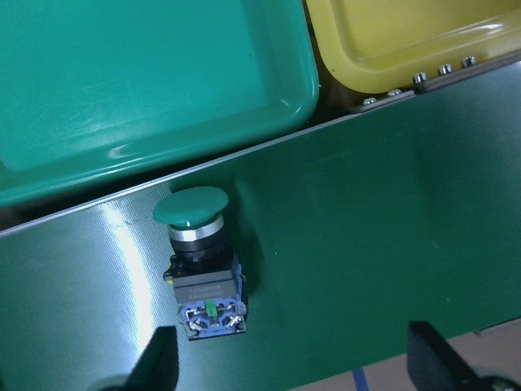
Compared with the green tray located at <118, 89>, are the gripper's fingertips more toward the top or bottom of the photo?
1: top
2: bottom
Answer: 2
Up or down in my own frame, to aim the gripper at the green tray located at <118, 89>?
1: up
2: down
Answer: 1
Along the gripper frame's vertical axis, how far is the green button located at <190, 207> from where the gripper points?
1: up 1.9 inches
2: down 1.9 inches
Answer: 1
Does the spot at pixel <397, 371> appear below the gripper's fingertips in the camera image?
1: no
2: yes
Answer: 2
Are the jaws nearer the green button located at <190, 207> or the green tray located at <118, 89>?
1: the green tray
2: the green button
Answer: 2
